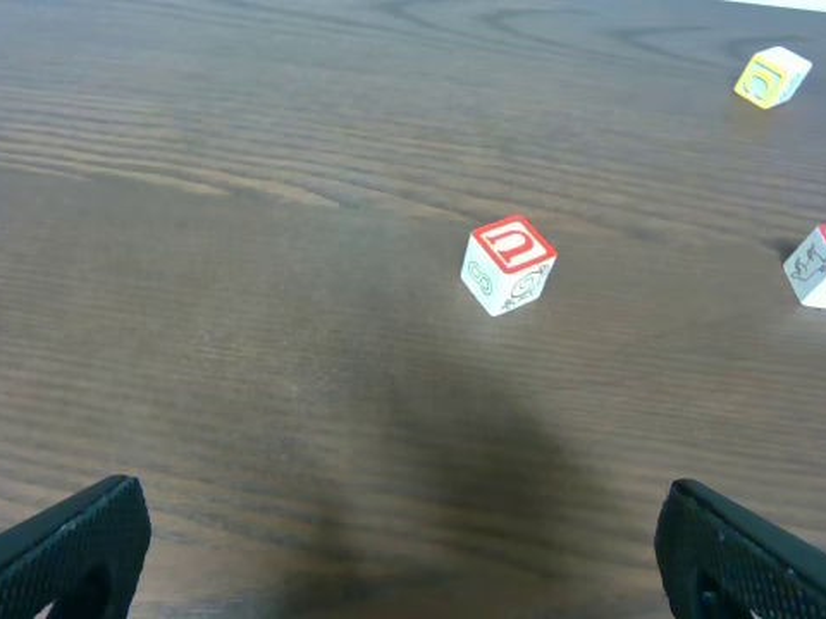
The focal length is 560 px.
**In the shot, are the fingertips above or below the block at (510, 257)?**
below

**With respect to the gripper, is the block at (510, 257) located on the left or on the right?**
right

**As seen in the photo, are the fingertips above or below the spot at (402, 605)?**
above

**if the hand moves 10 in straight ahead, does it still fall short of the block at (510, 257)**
no

